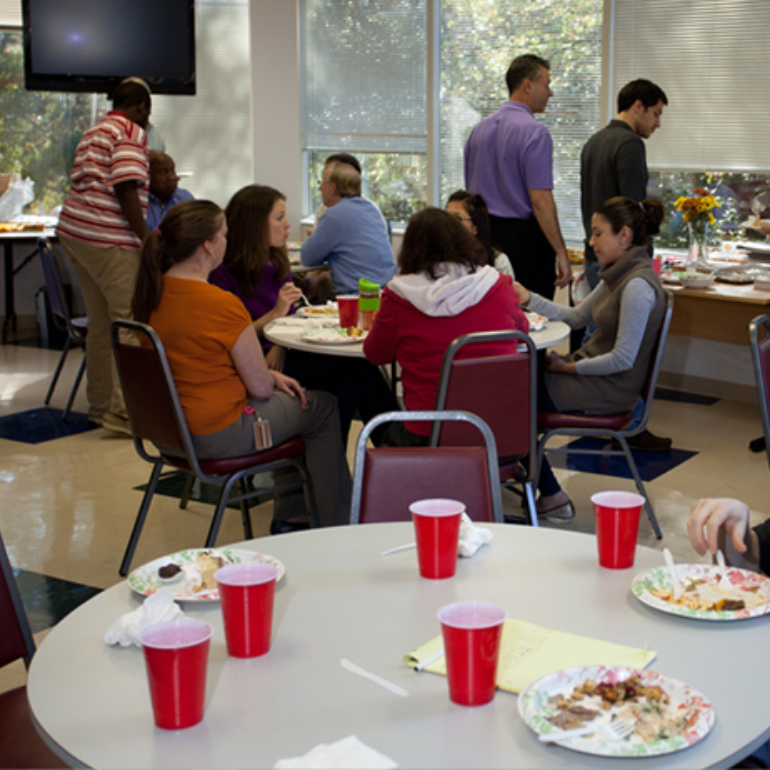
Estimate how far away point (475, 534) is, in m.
1.772
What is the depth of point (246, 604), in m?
1.369
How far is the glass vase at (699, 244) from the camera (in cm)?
580.9
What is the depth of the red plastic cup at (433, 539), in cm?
165.7
